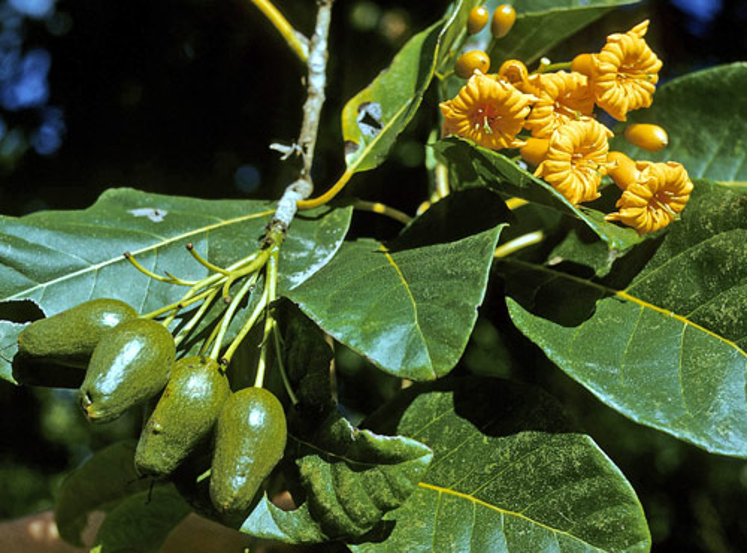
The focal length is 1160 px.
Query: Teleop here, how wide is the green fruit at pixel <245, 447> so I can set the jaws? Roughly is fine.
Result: 2 cm.
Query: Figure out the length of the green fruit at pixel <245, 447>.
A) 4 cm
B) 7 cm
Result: A) 4 cm
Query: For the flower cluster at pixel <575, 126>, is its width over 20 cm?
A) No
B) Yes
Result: A) No
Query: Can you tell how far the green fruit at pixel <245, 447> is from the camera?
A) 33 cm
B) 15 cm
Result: A) 33 cm
